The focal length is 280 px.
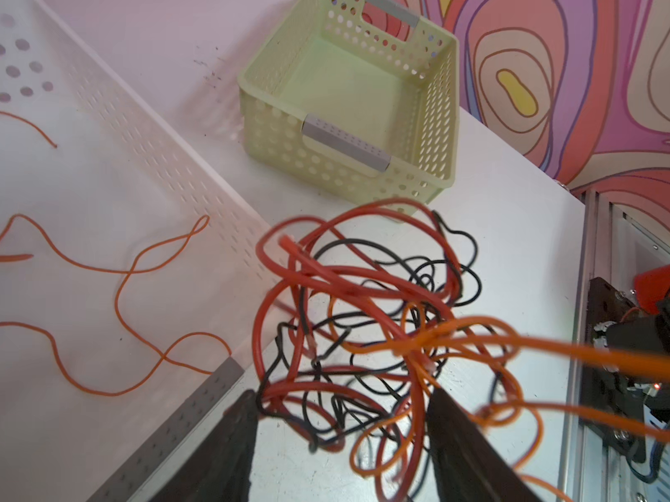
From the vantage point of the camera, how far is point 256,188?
0.29 meters

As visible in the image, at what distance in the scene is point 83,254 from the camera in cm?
21.7

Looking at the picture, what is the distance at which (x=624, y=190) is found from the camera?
1.571 feet

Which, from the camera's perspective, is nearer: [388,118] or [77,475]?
[77,475]

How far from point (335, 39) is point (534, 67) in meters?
0.33

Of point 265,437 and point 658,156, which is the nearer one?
point 265,437

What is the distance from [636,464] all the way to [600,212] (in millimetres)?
366

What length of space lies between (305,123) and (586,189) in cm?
56.8

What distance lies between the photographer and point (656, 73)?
372mm

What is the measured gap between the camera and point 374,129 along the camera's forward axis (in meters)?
0.38

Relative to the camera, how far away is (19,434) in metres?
0.17

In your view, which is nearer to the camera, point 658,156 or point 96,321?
point 96,321

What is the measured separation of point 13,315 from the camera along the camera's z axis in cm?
19.0

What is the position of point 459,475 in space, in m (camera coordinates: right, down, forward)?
(0.029, 0.049, 0.065)

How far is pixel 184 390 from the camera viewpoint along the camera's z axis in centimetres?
19.9

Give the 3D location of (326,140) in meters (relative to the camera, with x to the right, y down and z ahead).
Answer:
(-0.007, -0.090, 0.242)

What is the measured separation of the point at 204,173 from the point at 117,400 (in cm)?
14.8

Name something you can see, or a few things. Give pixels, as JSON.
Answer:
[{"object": "separate orange cable", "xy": [125, 271]}]
